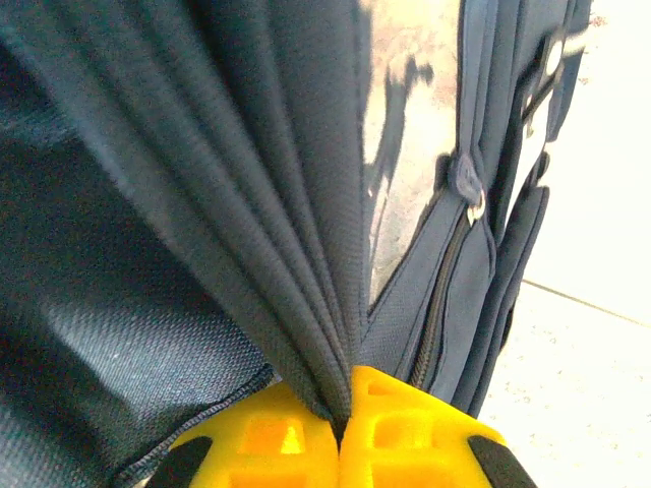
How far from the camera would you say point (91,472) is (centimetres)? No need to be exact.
Close to 7 centimetres.

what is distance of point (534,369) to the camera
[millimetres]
I'd estimate 675 millimetres.

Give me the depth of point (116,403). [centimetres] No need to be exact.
Looks like 7 centimetres.

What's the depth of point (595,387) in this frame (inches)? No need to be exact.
It's roughly 25 inches from the lens.

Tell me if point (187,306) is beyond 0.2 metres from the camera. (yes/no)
no

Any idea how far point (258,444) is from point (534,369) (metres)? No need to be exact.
Best guess: 0.73 metres.

